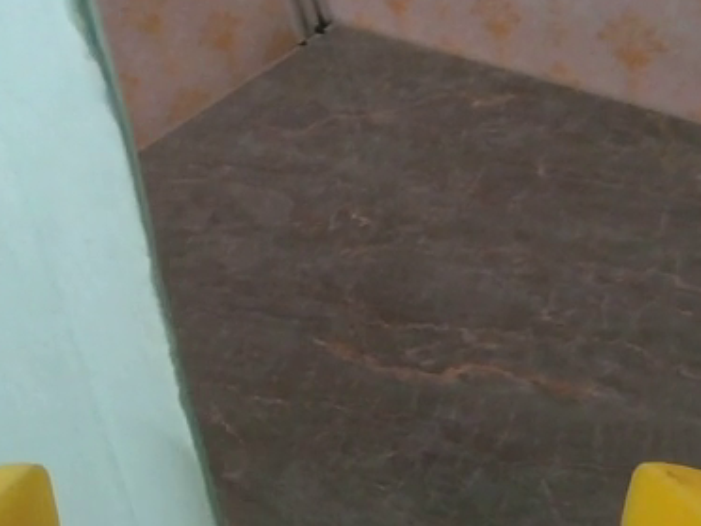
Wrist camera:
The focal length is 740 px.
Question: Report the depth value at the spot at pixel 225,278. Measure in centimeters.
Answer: 56.1cm.

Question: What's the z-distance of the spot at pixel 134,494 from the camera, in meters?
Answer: Roughly 0.136m.

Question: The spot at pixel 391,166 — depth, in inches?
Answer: Estimated at 24.0in.

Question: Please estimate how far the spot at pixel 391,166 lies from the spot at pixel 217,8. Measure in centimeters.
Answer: Somewhere around 35.5cm.

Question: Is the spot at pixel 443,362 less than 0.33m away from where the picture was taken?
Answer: No

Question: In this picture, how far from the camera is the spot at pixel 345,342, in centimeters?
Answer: Roughly 48.1cm from the viewpoint.

